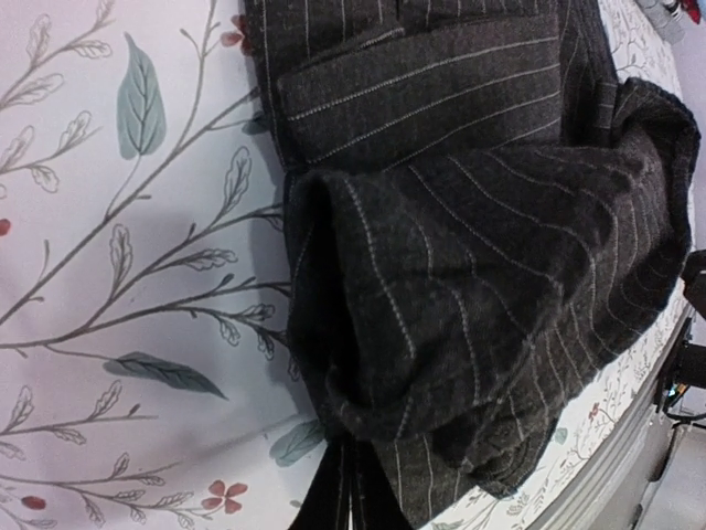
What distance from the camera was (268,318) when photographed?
0.104 m

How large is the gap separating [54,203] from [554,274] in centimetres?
11.3

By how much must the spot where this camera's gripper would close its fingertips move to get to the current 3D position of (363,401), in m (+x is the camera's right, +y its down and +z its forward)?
(0.002, -0.027, -0.031)

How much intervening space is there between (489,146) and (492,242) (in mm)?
55

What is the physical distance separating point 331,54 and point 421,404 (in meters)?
0.077

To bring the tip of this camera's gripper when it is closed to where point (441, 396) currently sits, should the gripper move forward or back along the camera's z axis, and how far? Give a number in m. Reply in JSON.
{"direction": "back", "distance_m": 0.038}

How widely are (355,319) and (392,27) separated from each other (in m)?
0.078

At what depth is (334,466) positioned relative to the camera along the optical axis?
0.250 ft

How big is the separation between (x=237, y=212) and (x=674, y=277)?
16.4cm

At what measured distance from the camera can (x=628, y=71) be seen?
246 millimetres

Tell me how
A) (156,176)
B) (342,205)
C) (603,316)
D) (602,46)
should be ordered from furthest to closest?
(602,46)
(603,316)
(156,176)
(342,205)

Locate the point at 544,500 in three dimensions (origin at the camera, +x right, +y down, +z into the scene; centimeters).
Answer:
(14.4, 17.8, 21.3)

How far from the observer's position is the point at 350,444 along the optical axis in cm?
8.6

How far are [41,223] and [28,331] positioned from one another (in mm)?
28

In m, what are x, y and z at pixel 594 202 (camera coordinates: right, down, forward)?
(0.057, -0.013, 0.074)

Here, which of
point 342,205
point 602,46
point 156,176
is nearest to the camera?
point 342,205

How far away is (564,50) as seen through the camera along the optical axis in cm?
14.5

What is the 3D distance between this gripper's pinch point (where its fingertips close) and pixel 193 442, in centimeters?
4.5

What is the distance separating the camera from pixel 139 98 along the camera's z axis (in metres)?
0.081

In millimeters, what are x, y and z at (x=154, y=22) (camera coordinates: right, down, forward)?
(-53, -65, 79)

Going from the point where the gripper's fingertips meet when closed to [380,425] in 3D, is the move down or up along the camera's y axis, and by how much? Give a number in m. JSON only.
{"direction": "up", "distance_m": 0.025}

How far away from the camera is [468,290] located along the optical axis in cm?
6.5

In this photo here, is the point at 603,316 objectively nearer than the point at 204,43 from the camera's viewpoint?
No

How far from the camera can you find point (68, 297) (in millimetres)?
76

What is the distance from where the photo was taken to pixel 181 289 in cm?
9.1

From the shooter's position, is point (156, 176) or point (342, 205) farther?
point (156, 176)

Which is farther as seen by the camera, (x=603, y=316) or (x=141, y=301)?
(x=603, y=316)
